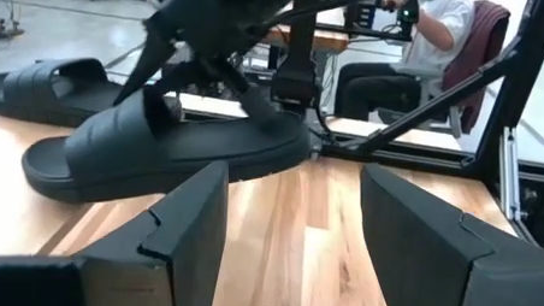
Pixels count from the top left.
Q1. By how much, and which way, is the strap at (28, 84) off to the side of the gripper, in cm? Use a full sentence.
A1. The lateral shift required before the jaws line up with the strap at (28, 84) is 27.1 cm left.

Q2. Project the fingertip-to-strap at (28, 84) vector onto the approach axis: how long is it, in cm? Use a full sentence.
A2. In the gripper's forward direction, the gap from the tips to the strap at (28, 84) measures 31.2 cm.

Q3. Suppose you drive the end effector forward by 50 cm. Would you still come up short of the black slide at (58, 92)? (yes/no)
A3. no

Q4. Do we move right or left to line up with the black slide at (58, 92)? Use a full sentence.
A4. To reach the black slide at (58, 92), the hand has to go left.

